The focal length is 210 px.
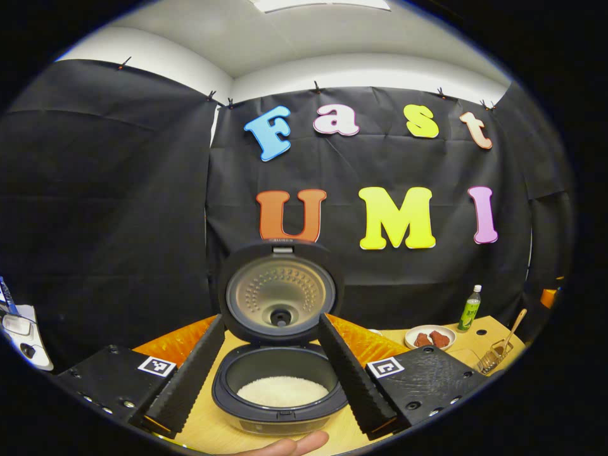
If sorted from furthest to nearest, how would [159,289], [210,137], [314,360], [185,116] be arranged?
[210,137] → [185,116] → [159,289] → [314,360]

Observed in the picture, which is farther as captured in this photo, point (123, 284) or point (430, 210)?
point (430, 210)

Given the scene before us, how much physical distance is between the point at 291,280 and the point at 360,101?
110.1 centimetres

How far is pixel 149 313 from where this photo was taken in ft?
1.941

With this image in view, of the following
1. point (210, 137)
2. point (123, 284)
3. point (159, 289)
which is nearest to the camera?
point (123, 284)

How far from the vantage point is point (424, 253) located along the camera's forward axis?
2.362 ft

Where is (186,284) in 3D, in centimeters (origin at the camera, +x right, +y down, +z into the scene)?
(-52.1, 29.1, 76.3)

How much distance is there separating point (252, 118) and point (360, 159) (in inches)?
27.11

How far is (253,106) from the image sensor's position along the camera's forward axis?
1.011 m

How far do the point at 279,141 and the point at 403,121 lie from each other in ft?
2.192

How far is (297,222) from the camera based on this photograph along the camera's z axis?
86.8 cm

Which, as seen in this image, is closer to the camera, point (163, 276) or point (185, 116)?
point (163, 276)

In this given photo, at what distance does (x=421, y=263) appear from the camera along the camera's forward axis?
714 millimetres

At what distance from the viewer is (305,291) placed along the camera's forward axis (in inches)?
11.84

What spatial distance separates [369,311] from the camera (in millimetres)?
731

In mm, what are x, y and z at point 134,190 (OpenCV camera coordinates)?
(-683, -177, 594)

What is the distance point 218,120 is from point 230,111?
106 millimetres

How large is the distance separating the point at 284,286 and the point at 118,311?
0.772 metres

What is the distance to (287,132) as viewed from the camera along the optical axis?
0.944 meters

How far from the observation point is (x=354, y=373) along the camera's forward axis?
0.074m

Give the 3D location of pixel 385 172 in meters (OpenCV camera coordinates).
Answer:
(0.364, -0.273, 0.809)

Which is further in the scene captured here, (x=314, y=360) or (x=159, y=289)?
(x=159, y=289)

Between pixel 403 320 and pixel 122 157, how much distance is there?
1.406m
